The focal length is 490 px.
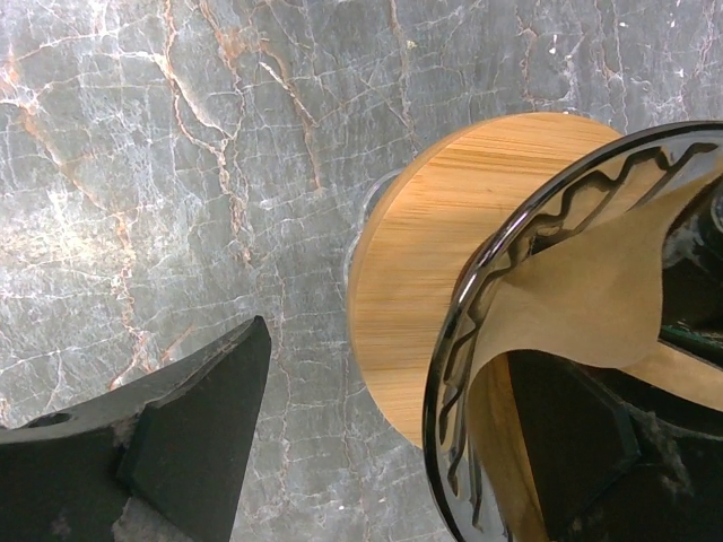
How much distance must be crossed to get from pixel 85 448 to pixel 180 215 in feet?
0.533

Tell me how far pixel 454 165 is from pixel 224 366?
0.266 ft

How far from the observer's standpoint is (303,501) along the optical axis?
0.266 meters

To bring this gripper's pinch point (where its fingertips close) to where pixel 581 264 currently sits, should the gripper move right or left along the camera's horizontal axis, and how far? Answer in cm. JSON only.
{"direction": "right", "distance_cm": 4.9}

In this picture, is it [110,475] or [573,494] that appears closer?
[110,475]

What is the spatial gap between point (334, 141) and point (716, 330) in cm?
16.4

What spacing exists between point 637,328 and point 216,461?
0.110 metres

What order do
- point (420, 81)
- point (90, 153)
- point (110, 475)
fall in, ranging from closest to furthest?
point (110, 475) → point (90, 153) → point (420, 81)

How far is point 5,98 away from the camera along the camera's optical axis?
0.188m

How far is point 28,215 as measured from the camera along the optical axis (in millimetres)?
199

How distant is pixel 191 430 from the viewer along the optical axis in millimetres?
94

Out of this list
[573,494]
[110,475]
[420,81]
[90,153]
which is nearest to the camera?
[110,475]

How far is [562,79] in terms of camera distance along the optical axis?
0.787ft

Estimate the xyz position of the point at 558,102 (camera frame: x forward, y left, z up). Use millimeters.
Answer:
(243, -101, 86)

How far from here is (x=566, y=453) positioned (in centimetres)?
9.6

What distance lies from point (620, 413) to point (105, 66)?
0.208 metres

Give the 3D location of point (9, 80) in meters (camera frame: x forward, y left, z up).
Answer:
(0.186, 0.129, 0.070)

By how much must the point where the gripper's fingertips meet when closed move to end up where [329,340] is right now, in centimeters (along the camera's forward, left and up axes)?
(9.6, 2.4, -1.7)

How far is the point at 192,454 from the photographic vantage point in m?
0.095

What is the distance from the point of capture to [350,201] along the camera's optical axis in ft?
0.753

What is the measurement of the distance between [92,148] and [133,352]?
0.088 metres

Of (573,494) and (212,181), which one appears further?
(212,181)

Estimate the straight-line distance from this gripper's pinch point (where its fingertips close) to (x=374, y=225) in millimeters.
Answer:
32

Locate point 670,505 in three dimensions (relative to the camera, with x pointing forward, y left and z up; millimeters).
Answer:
(60, -40, -31)

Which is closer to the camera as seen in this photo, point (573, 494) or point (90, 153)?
point (573, 494)

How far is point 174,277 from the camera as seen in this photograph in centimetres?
21.9

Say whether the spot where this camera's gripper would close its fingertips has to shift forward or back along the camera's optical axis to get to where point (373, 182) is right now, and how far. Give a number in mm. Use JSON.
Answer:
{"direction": "forward", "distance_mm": 81}
